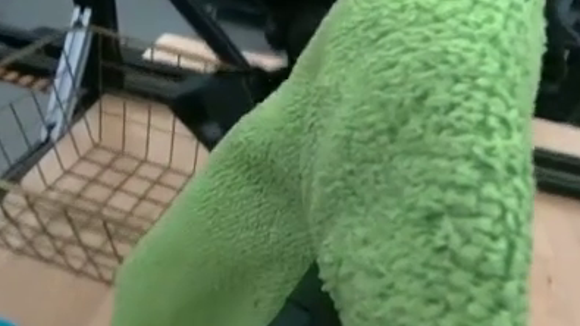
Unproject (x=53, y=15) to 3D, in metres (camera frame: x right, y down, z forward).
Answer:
(-1.170, -0.731, 2.485)

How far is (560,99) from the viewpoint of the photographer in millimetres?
2035

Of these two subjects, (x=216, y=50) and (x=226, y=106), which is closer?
(x=226, y=106)

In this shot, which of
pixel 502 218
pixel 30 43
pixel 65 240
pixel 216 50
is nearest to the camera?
pixel 502 218

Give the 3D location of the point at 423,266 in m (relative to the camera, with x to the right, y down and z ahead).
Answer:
(0.017, 0.013, 0.059)

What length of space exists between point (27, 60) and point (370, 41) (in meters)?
0.65

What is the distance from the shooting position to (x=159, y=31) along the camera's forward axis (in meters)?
2.48

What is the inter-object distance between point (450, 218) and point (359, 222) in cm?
1.3

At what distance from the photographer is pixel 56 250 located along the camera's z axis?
425 mm

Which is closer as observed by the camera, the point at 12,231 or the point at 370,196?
the point at 370,196

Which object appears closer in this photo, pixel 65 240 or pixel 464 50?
pixel 464 50

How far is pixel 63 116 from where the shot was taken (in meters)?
0.54

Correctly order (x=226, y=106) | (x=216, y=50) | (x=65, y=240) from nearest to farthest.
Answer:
(x=226, y=106)
(x=65, y=240)
(x=216, y=50)

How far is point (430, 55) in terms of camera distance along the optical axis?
0.216ft

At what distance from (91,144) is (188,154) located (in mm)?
104

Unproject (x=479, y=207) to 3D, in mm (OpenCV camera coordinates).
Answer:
(24, 6, 59)

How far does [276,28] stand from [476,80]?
0.542 ft

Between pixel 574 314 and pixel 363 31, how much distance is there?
47.3 cm

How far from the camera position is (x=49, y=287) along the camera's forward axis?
0.40 meters

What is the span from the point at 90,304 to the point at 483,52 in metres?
0.40

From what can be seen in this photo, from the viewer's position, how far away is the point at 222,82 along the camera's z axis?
0.21 m

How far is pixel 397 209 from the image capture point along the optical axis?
64mm

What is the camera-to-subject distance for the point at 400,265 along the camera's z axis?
0.06 m
